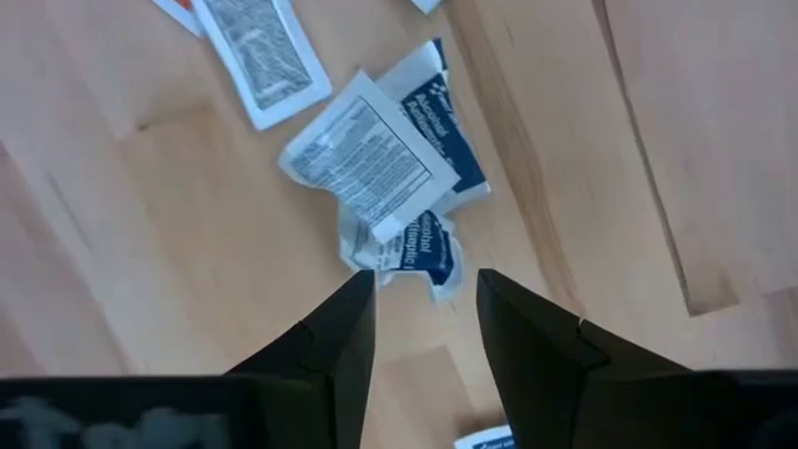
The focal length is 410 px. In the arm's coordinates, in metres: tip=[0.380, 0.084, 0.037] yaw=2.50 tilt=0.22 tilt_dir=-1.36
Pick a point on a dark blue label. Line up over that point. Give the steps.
Dark blue label: pixel (428, 104)
Going straight down, the gripper lands at: (444, 254)
Offset right in the picture: about -0.007 m
Offset up in the picture: about 0.052 m
Picture right, in the arm's axes = (cos(yaw), sin(yaw)) = (cos(2.50), sin(2.50)) = (-0.801, 0.598)
Picture up, in the arm's axes = (-sin(yaw), cos(yaw)) = (-0.598, -0.801)
Move = offset right * picture right + offset up * picture up = -0.007 * (-0.801, 0.598) + 0.052 * (-0.598, -0.801) = (-0.025, -0.046) m
New position = tip + move = (0.380, 0.084) + (-0.025, -0.046) = (0.355, 0.038) m
Distance to move = sqrt((-0.025)^2 + (-0.046)^2) = 0.052 m
Already lined up (within 0.02 m)? 0.052 >= 0.02, so no
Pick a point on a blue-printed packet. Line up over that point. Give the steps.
Blue-printed packet: pixel (414, 82)
Going straight down, the gripper lands at: (444, 254)
Offset right in the picture: about -0.011 m
Offset up in the picture: about 0.059 m
Picture right, in the arm's axes = (cos(yaw), sin(yaw)) = (cos(2.50), sin(2.50)) = (-0.801, 0.598)
Picture up, in the arm's axes = (-sin(yaw), cos(yaw)) = (-0.598, -0.801)
Move = offset right * picture right + offset up * picture up = -0.011 * (-0.801, 0.598) + 0.059 * (-0.598, -0.801) = (-0.026, -0.054) m
New position = tip + move = (0.380, 0.084) + (-0.026, -0.054) = (0.354, 0.030) m
Distance to move = sqrt((-0.026)^2 + (-0.054)^2) = 0.060 m
Already lined up (within 0.02 m)? 0.060 >= 0.02, so no
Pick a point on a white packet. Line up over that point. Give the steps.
White packet: pixel (253, 29)
Going straight down, the gripper lands at: (444, 254)
Offset right in the picture: about -0.067 m
Offset up in the picture: about 0.077 m
Picture right, in the arm's axes = (cos(yaw), sin(yaw)) = (cos(2.50), sin(2.50)) = (-0.801, 0.598)
Picture up, in the arm's axes = (-sin(yaw), cos(yaw)) = (-0.598, -0.801)
Move = offset right * picture right + offset up * picture up = -0.067 * (-0.801, 0.598) + 0.077 * (-0.598, -0.801) = (0.008, -0.102) m
New position = tip + move = (0.380, 0.084) + (0.008, -0.102) = (0.388, -0.018) m
Distance to move = sqrt(0.008^2 + (-0.102)^2) = 0.102 m
Already lined up (within 0.02 m)? 0.102 >= 0.02, so no
